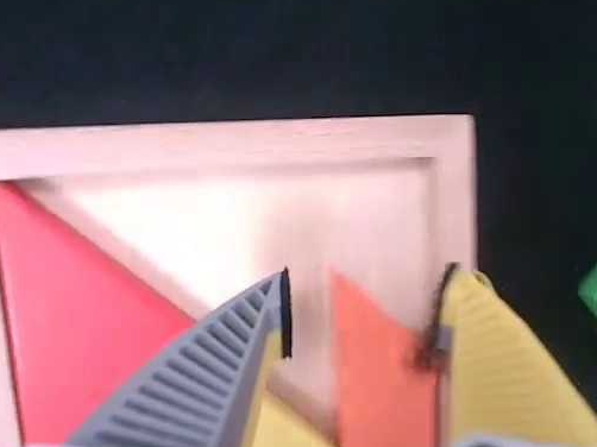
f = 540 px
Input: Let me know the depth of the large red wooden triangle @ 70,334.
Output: approx. 12.4 cm
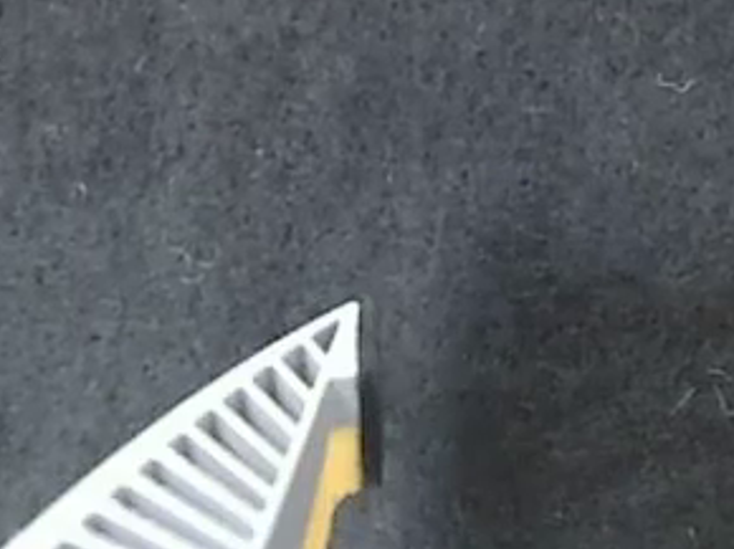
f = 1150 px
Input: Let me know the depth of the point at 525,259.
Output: approx. 14.2 cm
